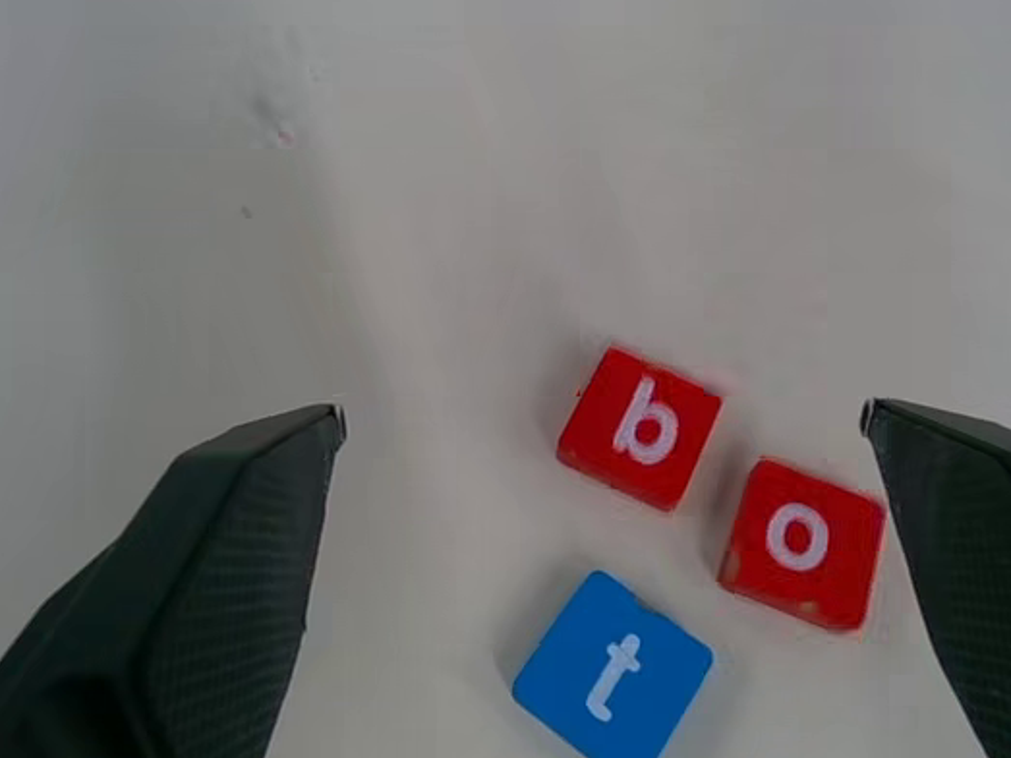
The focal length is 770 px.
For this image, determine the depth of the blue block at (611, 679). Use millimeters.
162
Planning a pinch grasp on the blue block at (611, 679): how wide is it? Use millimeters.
33
